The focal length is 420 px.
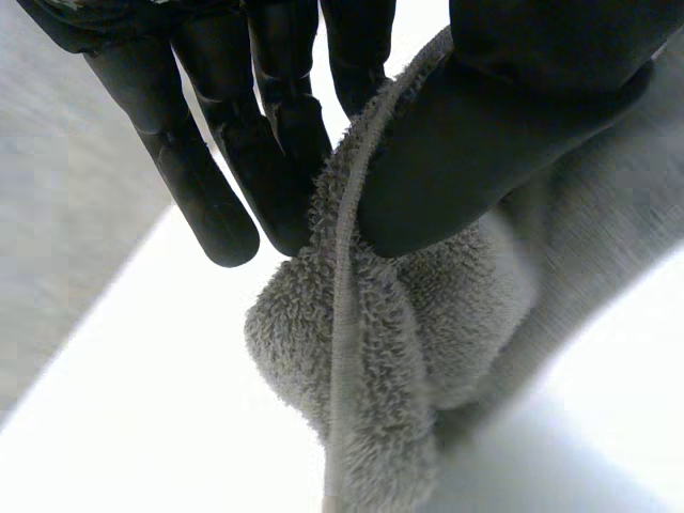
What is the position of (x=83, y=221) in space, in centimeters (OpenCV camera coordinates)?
(-36.4, -5.4, 58.5)

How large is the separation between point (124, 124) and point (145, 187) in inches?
3.63

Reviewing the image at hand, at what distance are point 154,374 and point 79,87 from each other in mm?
391

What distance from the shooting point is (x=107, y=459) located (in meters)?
0.442

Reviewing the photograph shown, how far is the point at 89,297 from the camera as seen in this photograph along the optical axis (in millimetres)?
608

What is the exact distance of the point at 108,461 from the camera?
43.9cm

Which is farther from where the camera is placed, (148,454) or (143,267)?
(143,267)

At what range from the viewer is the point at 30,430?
0.530m

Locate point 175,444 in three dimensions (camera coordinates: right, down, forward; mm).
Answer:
(-165, 182, 411)

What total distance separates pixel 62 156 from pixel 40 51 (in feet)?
0.415

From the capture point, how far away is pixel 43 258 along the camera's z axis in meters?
0.563

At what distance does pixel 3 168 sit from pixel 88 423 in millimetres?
332

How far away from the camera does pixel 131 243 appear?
2.071 feet

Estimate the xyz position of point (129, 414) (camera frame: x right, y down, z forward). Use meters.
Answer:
(-0.236, 0.171, 0.462)

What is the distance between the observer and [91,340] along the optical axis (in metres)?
0.571

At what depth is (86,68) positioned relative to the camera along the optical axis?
55.1 cm

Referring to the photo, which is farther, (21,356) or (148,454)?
(21,356)

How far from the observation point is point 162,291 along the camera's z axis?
0.551 metres

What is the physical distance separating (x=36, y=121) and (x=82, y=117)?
2.06 inches

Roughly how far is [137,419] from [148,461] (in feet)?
0.174
